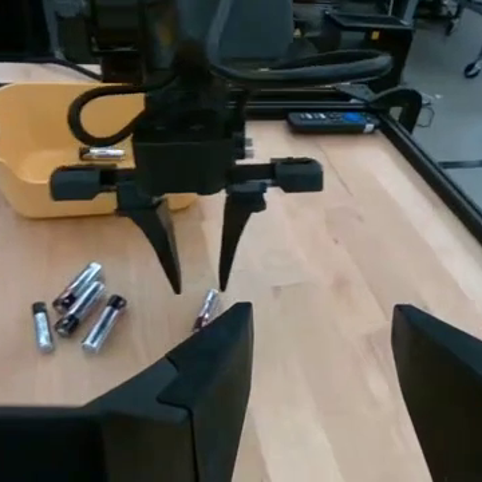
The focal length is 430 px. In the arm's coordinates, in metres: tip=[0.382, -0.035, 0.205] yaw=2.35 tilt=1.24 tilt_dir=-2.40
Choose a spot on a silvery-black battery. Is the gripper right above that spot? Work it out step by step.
Silvery-black battery: pixel (90, 275)
Spot straight below the gripper: below the picture
Offset right in the picture: about -0.157 m
Offset up in the picture: about 0.189 m
Picture right, in the arm's axes = (cos(yaw), sin(yaw)) = (cos(2.35), sin(2.35)) = (-0.703, 0.711)
Picture up, in the arm's axes = (-sin(yaw), cos(yaw)) = (-0.711, -0.703)
Move = offset right * picture right + offset up * picture up = -0.157 * (-0.703, 0.711) + 0.189 * (-0.711, -0.703) = (-0.024, -0.244) m
Target = tip + move = (0.382, -0.035) + (-0.024, -0.244) = (0.358, -0.279) m
Distance to move = sqrt((-0.024)^2 + (-0.244)^2) = 0.245 m
Lined up (within 0.02 m)? 0.245 >= 0.02, so no
